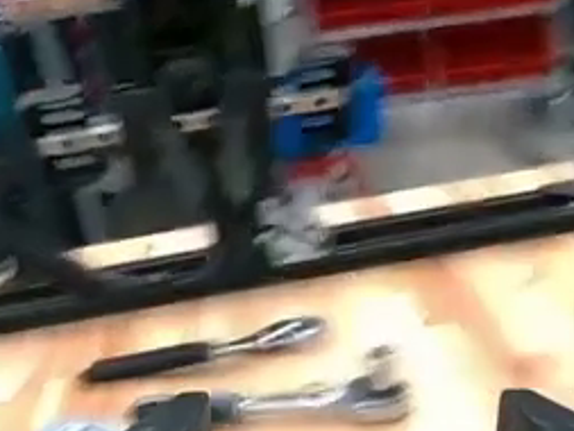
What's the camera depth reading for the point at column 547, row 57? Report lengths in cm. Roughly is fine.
372 centimeters
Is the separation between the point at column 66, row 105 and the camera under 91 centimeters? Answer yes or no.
Yes
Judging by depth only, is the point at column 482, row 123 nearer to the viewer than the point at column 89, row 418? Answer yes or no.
No
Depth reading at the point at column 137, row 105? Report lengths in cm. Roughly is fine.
39 centimeters
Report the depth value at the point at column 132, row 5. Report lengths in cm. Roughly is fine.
40 centimeters
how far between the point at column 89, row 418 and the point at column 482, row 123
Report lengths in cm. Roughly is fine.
368 centimeters
